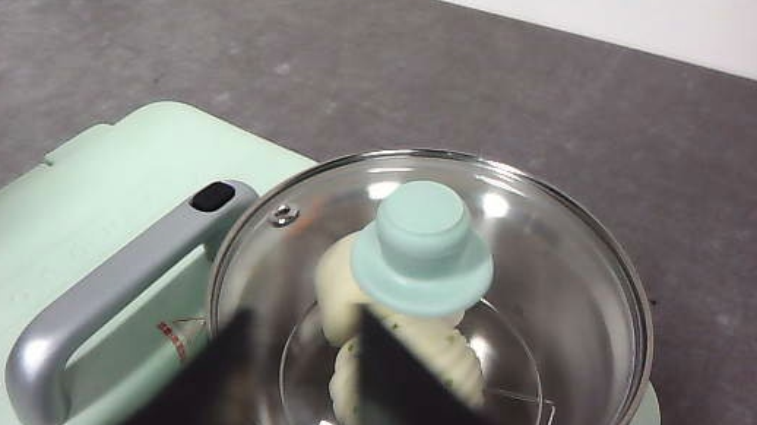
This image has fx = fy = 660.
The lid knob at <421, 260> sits 216 millimeters from the camera.
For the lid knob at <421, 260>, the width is 43 millimeters.
